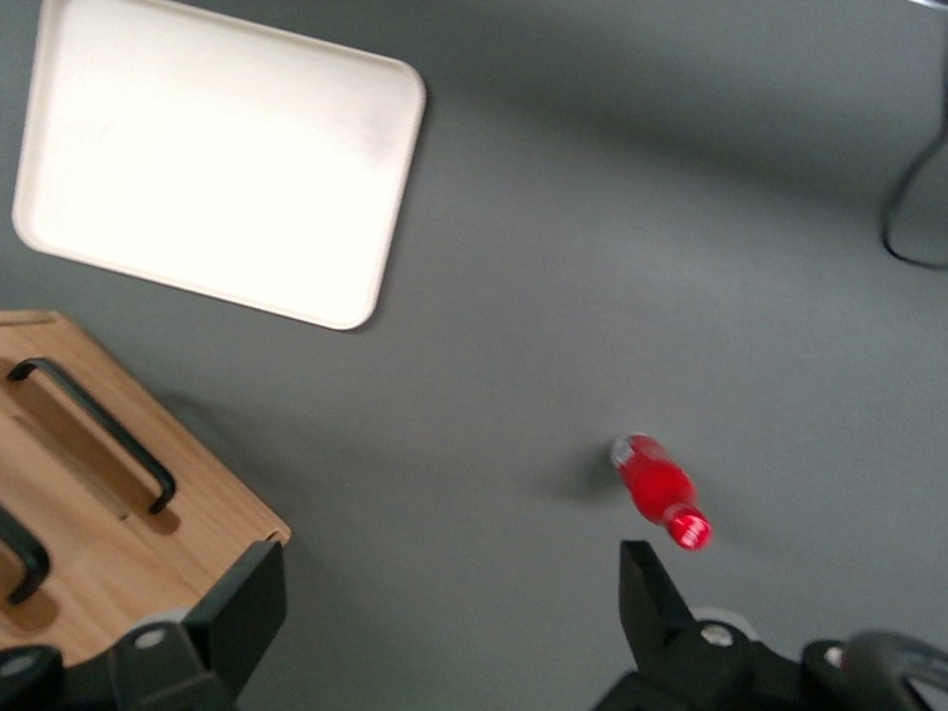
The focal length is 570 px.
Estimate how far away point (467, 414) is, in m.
0.597
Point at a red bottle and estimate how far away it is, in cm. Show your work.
Location: (662, 492)
Endpoints: (639, 507), (687, 475)
Apparent span = √((687 - 639)² + (507 - 475)²) = 58 px
Actual span ≈ 4.9 cm
Distance from the camera = focal length · actual span / apparent span = 570 · 4.9 / 58 = 48.2 cm
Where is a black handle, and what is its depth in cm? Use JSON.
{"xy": [21, 371], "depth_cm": 47.0}
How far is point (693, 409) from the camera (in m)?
0.588
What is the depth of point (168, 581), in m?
0.436
